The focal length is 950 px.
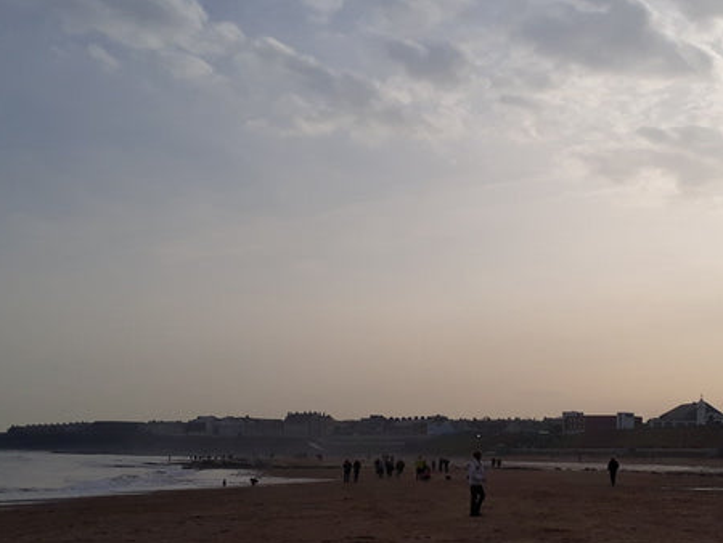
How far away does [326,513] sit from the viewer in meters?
30.3

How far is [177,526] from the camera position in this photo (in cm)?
2572

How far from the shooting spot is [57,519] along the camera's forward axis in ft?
93.9

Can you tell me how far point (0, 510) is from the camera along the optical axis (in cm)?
3432

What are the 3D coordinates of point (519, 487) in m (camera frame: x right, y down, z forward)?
(8.01, 11.00, 46.27)

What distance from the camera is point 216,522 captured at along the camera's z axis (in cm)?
2683

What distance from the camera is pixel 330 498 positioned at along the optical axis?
40270mm

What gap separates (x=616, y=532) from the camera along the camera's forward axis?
2006cm

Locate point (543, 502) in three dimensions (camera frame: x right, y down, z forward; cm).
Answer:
(659, 838, 3292)

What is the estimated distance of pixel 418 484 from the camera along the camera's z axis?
2086 inches

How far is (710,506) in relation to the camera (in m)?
28.6

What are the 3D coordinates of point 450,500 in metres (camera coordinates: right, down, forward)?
(3.45, 8.84, 35.34)
